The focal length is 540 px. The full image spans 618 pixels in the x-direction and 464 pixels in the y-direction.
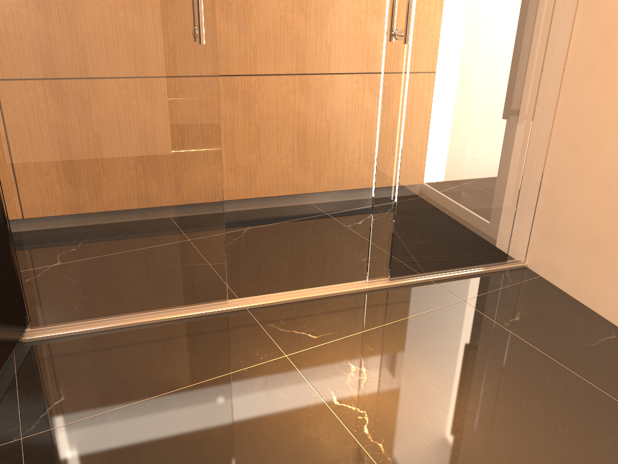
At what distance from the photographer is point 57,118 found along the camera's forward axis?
2.04 m

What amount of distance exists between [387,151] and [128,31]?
124cm

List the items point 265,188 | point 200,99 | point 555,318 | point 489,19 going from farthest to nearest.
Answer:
point 265,188, point 555,318, point 489,19, point 200,99

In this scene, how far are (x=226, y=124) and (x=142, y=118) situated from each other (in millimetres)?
1365

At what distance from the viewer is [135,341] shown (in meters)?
2.33

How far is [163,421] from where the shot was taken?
189 cm

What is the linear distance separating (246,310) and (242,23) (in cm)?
179

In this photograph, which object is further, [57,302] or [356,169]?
[356,169]

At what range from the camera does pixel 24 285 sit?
2.25 metres

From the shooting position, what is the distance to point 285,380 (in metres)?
2.11

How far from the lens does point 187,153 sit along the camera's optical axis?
226cm

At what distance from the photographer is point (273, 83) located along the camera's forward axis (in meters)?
3.47

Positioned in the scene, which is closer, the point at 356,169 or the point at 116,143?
the point at 116,143

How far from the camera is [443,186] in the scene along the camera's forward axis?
2.70 metres

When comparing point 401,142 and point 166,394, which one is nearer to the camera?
point 166,394

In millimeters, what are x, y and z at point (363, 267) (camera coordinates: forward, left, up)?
(3031, -306, -200)

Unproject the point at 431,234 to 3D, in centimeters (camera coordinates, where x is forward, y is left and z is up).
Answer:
(279, -64, -1)

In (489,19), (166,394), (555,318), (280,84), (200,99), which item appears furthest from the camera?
(280,84)

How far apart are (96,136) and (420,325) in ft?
5.36

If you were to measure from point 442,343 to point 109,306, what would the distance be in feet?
4.91

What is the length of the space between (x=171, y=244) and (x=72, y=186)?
47cm

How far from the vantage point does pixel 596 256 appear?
8.54ft

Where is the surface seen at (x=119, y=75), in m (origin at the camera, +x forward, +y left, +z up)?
(2.06, 0.73, 0.60)
